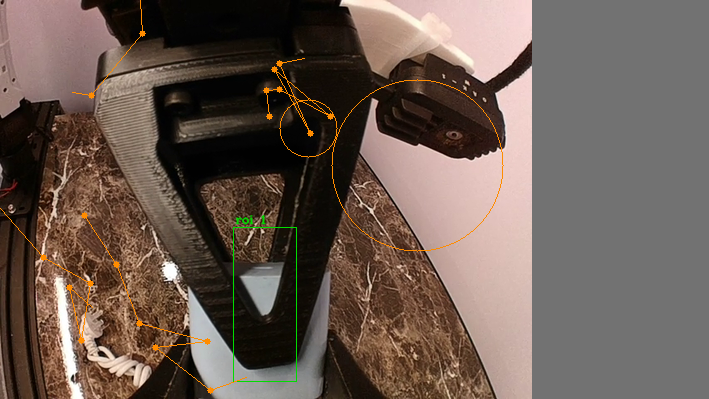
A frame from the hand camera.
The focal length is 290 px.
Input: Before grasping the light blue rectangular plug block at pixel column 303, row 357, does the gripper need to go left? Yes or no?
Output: No.
